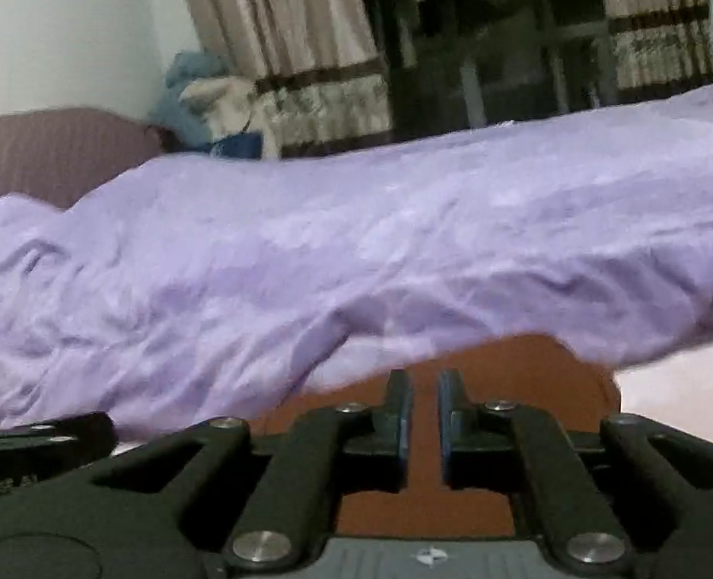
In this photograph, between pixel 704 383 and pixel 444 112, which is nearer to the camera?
pixel 704 383

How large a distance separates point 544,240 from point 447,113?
9.395ft

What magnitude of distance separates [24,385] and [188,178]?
104.3cm

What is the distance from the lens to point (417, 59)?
313.0cm

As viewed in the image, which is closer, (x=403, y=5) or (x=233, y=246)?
(x=233, y=246)

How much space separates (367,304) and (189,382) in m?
0.194

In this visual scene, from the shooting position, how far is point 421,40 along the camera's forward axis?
306.6 centimetres

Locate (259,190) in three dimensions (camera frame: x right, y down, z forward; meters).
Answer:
(-0.264, -0.260, 1.496)

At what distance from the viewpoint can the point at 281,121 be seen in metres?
2.331

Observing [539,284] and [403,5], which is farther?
[403,5]

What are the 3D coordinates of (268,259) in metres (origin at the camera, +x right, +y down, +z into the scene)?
(-0.121, -0.039, 0.771)

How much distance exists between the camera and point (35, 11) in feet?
5.959

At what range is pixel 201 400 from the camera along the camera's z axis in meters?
0.536

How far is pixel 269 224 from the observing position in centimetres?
86.4

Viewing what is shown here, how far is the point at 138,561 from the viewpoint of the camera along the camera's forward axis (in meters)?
0.055

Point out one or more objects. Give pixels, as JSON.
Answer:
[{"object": "purple quilt", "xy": [428, 256]}]

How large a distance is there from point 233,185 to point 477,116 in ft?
6.902

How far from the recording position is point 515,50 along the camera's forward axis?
301.4 centimetres
